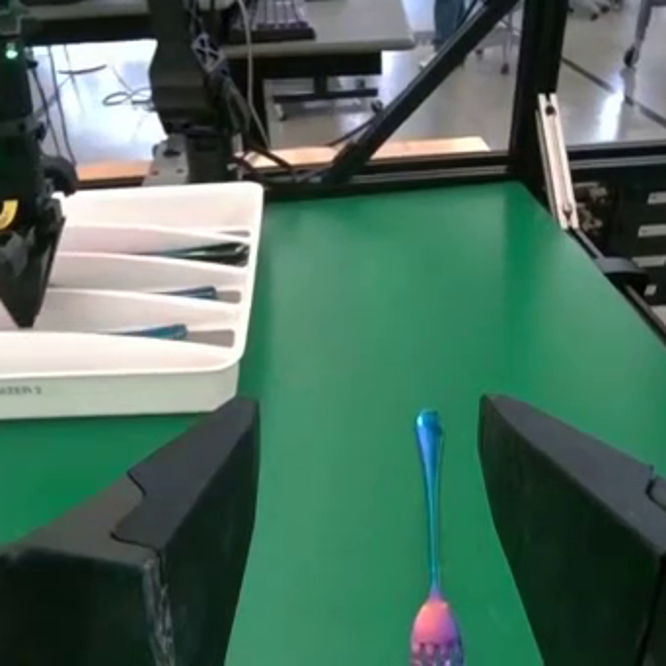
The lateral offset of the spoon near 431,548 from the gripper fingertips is 5.1 cm to the right.
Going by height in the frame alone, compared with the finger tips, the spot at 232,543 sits lower.
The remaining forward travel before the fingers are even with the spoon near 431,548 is 18.5 cm.
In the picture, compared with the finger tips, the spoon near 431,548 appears lower.
